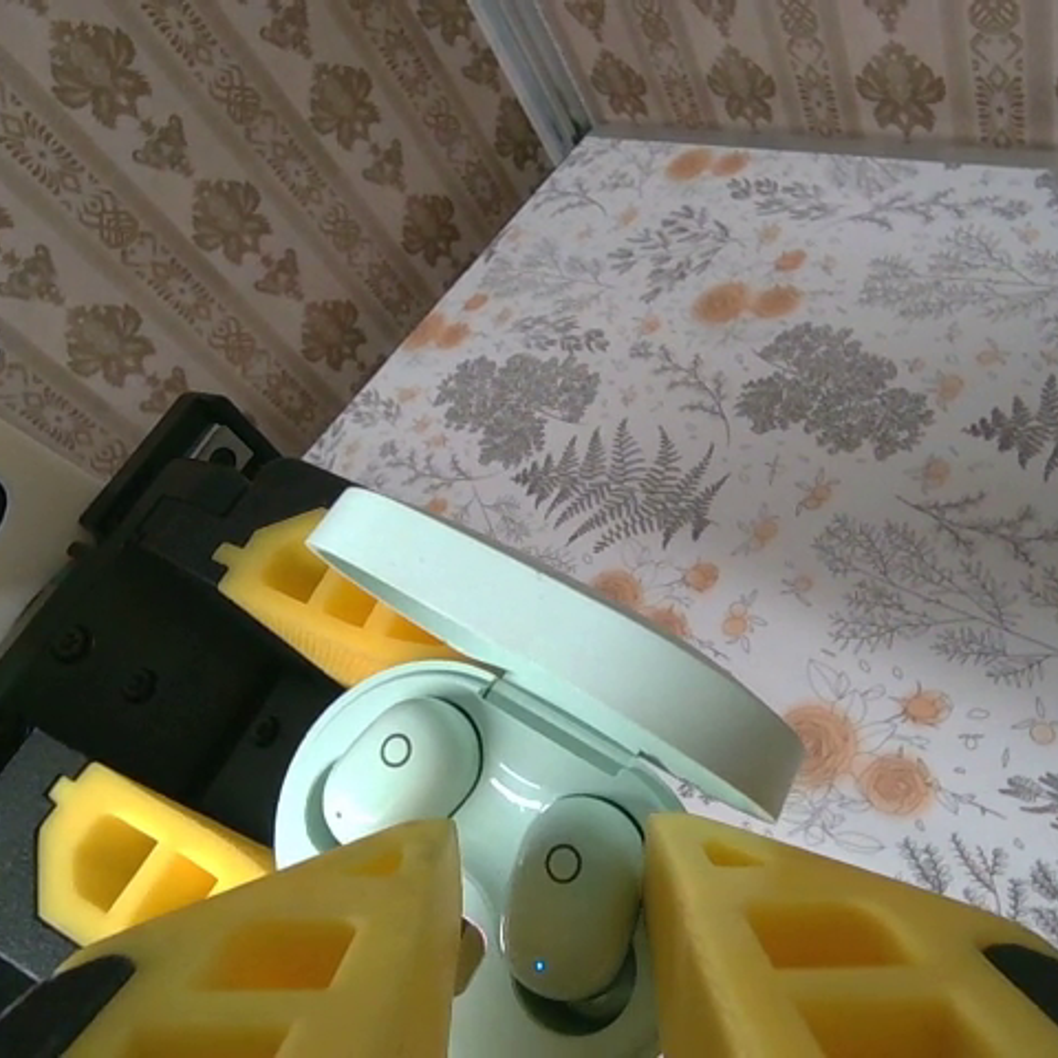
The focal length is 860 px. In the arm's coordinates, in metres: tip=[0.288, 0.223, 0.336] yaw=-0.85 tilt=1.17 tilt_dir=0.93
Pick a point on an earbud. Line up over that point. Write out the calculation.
Earbud: pixel (415, 761)
Spot straight below the gripper: (552, 856)
Offset right in the image: about -0.015 m
Offset up in the image: about 0.012 m
Image right, in the arm's axes = (cos(yaw), sin(yaw)) = (cos(-0.85), sin(-0.85)) = (0.660, -0.751)
Image up, in the arm's axes = (-sin(yaw), cos(yaw)) = (0.751, 0.660)
Move = offset right * image right + offset up * image up = -0.015 * (0.660, -0.751) + 0.012 * (0.751, 0.660) = (-0.001, 0.019) m
Target = tip + move = (0.288, 0.223) + (-0.001, 0.019) = (0.287, 0.242) m
Distance to move = sqrt((-0.001)^2 + 0.019^2) = 0.019 m
Lined up before the move (within 0.02 m)? 0.019 < 0.02, so yes
